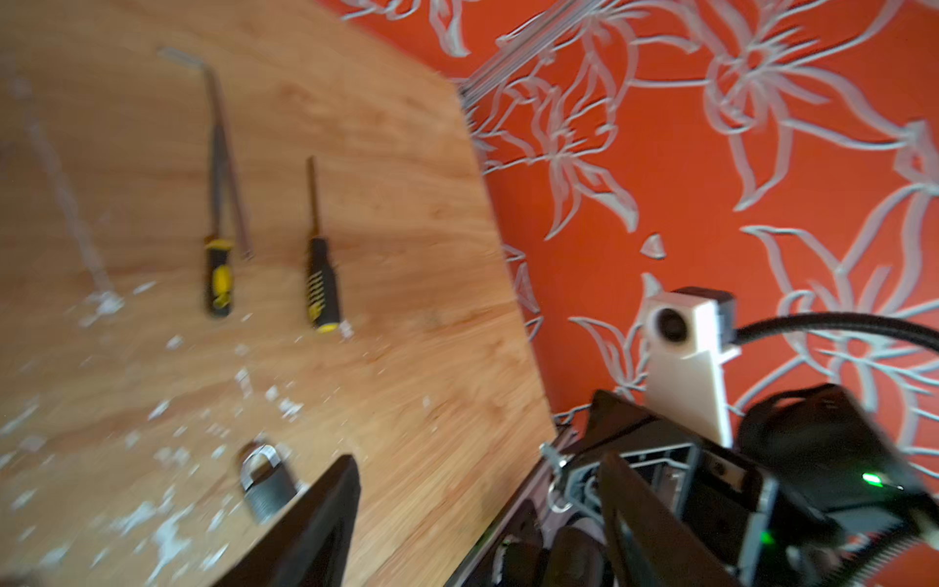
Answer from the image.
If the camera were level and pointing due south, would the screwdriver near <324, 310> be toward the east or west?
east

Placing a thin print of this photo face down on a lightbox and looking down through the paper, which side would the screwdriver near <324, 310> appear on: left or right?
right

